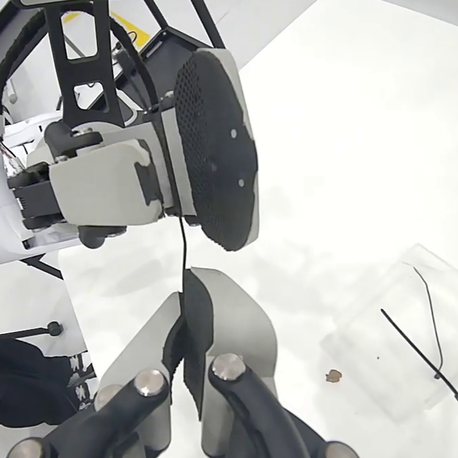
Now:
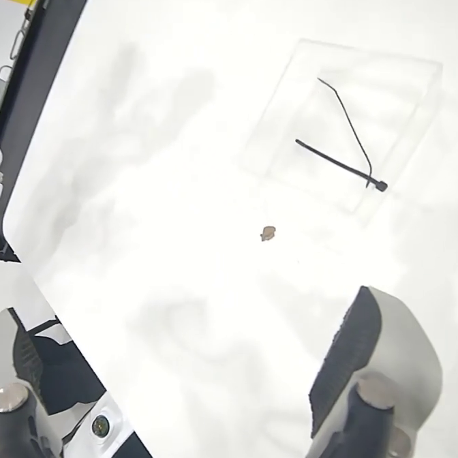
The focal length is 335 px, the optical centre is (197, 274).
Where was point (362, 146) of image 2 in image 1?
[439, 341]
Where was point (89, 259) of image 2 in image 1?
[144, 322]
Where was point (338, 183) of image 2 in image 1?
[409, 363]
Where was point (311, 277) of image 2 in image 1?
[364, 435]
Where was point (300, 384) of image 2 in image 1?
out of view
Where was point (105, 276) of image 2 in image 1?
hidden
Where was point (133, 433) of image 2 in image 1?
out of view
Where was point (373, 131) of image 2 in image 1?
[451, 332]
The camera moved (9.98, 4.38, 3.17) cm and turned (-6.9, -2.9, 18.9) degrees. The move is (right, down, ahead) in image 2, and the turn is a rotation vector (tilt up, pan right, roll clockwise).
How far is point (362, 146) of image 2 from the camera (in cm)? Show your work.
In image 1: (439, 341)
Lens distortion: too large to triangulate
Depth ~ 23.1 cm
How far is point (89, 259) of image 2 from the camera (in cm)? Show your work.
In image 1: (144, 322)
Lens distortion: small
Corrected for the turn = (144, 322) rotated by (6.9, 2.9, -18.9) degrees = (173, 293)
Parallax in x = 173 - 89 = 84 px
Pixels from centre = 173 - 197 = -24 px
Depth = (focal length * move right - pixels from centre * move ahead) / parallax = (335 * 9.98 - (-24) * 3.17) / 84 = (3343.3 - (-76.08)) / 84 = 3419.38 / 84 = 40.7 cm
